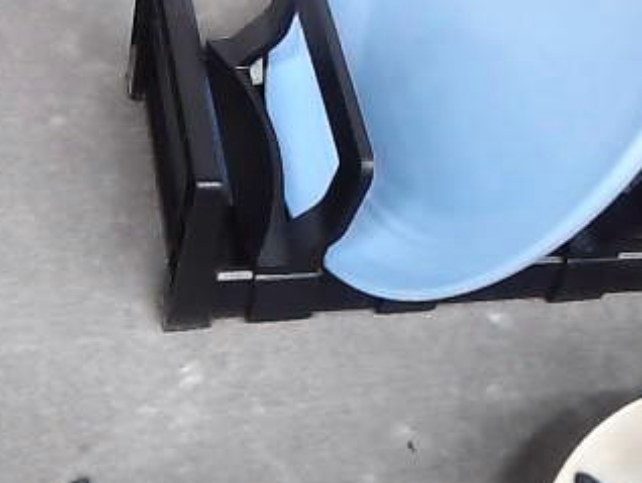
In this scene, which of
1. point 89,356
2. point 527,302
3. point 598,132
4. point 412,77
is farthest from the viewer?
point 527,302

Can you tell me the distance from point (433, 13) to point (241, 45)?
0.077 metres

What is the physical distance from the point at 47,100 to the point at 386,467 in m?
0.194

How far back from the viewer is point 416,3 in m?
0.344

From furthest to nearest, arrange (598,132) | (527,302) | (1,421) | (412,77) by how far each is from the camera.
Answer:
1. (527,302)
2. (412,77)
3. (1,421)
4. (598,132)

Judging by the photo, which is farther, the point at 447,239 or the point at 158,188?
the point at 158,188

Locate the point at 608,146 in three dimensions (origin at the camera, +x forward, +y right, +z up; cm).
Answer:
(24.6, 7.7, 2.5)

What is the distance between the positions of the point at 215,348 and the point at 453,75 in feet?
0.415

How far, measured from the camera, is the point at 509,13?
0.304 meters

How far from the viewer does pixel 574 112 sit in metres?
0.268

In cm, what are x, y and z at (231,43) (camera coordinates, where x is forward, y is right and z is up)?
(36.6, -3.5, 7.8)

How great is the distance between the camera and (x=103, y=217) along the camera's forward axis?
0.341m

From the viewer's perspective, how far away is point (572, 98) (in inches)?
10.63

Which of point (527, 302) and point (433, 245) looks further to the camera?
point (527, 302)

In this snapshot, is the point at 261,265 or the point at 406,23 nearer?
the point at 261,265

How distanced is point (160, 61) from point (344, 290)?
105mm

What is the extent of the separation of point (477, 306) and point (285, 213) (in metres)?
0.087

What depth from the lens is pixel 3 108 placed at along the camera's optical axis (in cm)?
35.8

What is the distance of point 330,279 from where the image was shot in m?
0.324

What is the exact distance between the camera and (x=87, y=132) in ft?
1.187

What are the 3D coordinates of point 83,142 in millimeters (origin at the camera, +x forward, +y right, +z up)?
(358, -91, 38)

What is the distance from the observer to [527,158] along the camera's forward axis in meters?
0.282

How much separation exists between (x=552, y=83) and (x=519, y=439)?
0.130 m
